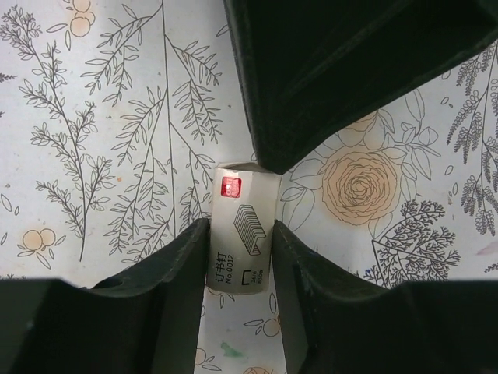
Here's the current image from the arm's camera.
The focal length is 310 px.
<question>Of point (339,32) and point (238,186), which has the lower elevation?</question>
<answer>Point (238,186) is lower.</answer>
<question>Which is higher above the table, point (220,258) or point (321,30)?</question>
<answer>Point (321,30) is higher.</answer>
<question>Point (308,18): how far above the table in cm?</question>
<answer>Its height is 7.3 cm.</answer>
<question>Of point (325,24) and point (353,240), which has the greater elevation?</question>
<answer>Point (325,24) is higher.</answer>
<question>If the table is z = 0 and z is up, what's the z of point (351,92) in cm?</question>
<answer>It's 5.7 cm up.</answer>
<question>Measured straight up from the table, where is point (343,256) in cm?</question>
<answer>It's 0.0 cm up.</answer>
